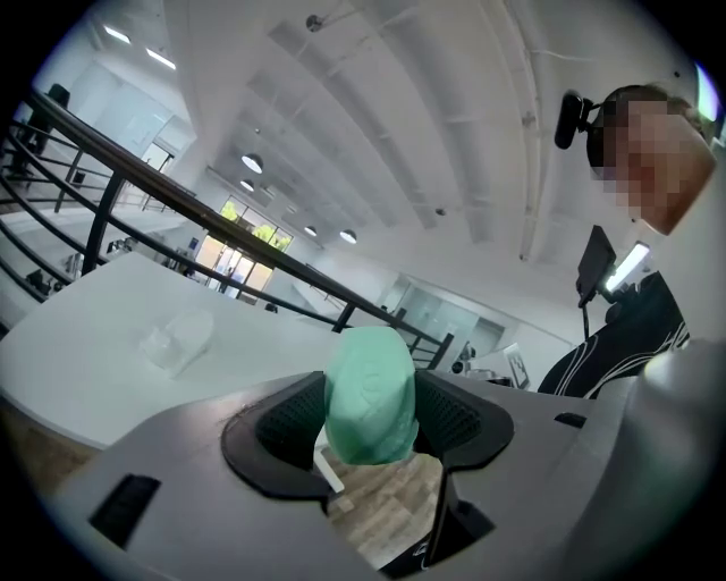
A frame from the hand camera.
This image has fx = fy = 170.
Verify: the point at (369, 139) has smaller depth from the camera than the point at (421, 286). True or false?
True
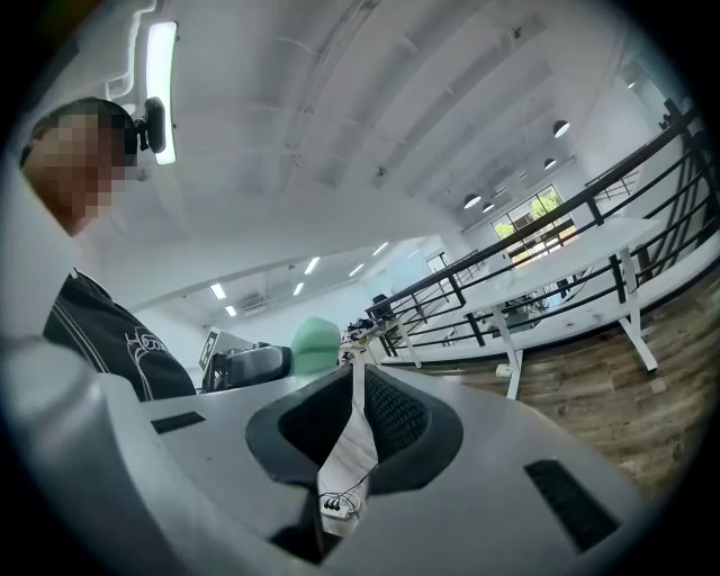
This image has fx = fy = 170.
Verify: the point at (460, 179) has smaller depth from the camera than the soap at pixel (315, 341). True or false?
False
